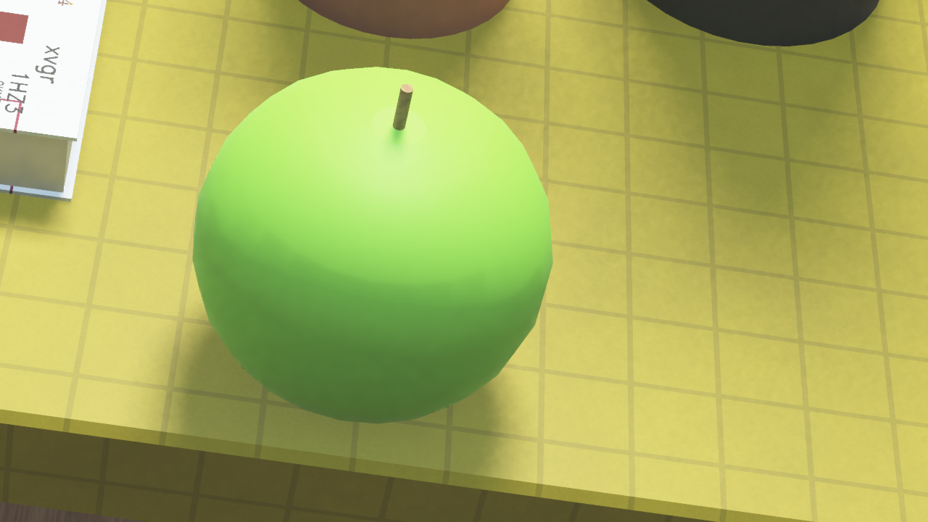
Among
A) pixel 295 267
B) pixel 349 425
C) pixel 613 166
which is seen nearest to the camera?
pixel 295 267

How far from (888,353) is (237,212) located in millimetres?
163

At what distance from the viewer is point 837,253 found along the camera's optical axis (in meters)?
0.59

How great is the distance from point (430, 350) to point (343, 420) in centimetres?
3.1

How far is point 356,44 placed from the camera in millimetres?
614

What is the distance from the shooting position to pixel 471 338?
1.633 feet

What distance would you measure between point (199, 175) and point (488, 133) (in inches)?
3.68

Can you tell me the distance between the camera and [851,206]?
605mm

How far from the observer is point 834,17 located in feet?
2.10

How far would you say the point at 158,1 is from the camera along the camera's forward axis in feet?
2.01

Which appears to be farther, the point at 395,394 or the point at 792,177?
the point at 792,177

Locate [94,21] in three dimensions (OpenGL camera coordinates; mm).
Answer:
(-83, 54, -574)

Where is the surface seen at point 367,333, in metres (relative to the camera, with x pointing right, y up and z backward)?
(-0.019, -0.014, -0.489)

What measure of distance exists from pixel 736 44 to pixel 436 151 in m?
0.16

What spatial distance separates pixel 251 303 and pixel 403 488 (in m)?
0.06

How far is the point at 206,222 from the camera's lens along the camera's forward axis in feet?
1.66

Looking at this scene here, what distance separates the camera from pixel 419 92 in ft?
1.67

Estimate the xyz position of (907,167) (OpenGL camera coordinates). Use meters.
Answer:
(0.107, 0.023, -0.618)

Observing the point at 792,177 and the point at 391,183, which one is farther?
the point at 792,177

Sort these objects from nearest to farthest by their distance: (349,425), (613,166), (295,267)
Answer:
1. (295,267)
2. (349,425)
3. (613,166)

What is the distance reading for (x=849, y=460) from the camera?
21.64 inches

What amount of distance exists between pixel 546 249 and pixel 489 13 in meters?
0.13
